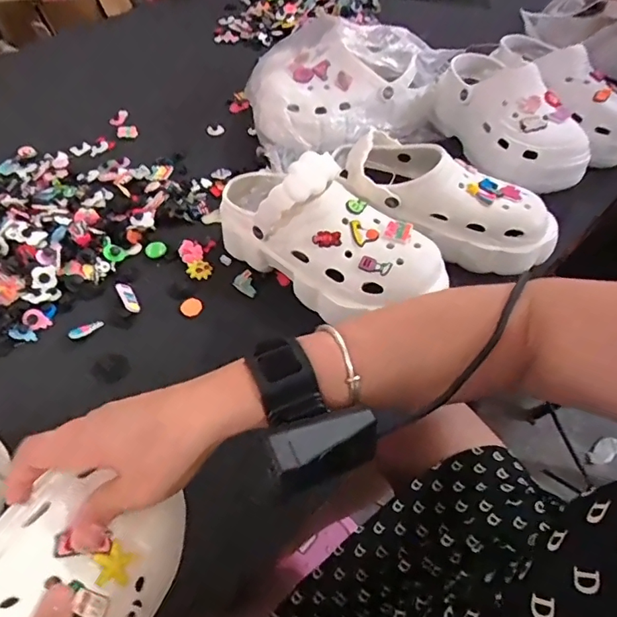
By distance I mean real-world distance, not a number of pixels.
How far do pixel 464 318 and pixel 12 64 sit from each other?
7.775 feet

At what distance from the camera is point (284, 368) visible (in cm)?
29.4

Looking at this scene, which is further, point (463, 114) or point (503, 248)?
point (463, 114)

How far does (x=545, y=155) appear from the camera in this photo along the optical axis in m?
0.60

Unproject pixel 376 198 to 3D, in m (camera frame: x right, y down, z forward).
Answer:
(0.074, -0.120, 0.531)

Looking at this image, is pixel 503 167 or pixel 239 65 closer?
pixel 503 167

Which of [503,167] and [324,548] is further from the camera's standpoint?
[324,548]

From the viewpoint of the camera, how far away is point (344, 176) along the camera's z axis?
54.4 cm

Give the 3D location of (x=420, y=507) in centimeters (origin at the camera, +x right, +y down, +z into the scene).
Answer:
(13.6, 24.2, 59.5)

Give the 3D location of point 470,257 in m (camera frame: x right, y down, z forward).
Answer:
(0.180, -0.057, 0.545)

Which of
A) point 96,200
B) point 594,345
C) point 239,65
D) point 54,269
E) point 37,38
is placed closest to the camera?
point 594,345

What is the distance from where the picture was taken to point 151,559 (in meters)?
0.31

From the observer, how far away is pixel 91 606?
10.98 inches

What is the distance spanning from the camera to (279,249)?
1.658 ft

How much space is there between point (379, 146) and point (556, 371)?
0.34 m

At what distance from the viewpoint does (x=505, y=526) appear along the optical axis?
539 mm

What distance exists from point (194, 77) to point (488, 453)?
2.858 ft

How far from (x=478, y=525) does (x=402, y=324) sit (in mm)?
342

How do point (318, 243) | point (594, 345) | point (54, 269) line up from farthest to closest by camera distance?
point (54, 269), point (318, 243), point (594, 345)

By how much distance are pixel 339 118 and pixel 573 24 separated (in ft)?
1.76

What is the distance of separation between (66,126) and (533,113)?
2241 millimetres

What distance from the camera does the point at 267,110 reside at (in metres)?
0.66

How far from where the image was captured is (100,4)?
2101mm
